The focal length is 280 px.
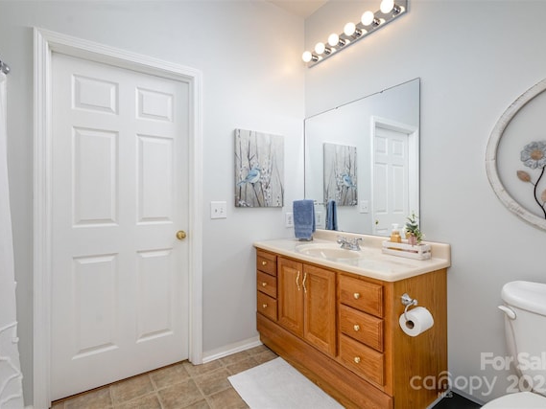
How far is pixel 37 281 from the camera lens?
148cm

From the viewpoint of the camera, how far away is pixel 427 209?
65.0 inches

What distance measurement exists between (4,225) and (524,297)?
2029mm

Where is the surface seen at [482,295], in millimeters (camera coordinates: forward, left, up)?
(1429, -1048, -456)

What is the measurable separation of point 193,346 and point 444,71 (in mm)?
2291

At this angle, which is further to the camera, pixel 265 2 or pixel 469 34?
pixel 265 2

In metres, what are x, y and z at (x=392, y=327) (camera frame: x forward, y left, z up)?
(1.24, -0.52, -0.53)

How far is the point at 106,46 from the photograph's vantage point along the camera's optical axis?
1.65 metres

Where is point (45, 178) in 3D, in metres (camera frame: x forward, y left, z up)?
(1.50, 1.20, 0.14)

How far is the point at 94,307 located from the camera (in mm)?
1692

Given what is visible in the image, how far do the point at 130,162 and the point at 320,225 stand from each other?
1.46 metres

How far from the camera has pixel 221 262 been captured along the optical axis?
204cm

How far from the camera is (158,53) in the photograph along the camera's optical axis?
1814 mm

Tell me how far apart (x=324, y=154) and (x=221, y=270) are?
47.9 inches

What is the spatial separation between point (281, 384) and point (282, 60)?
237 cm

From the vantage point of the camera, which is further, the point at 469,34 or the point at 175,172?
the point at 175,172

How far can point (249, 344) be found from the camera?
2.17 metres

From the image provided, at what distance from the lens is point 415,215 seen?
169 centimetres

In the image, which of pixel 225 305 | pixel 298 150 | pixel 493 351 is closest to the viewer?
pixel 493 351

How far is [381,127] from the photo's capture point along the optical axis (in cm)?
189

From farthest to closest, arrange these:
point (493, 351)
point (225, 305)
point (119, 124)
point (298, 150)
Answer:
point (298, 150)
point (225, 305)
point (119, 124)
point (493, 351)

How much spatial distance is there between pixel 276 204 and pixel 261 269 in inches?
20.6

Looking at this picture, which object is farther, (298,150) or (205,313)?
(298,150)
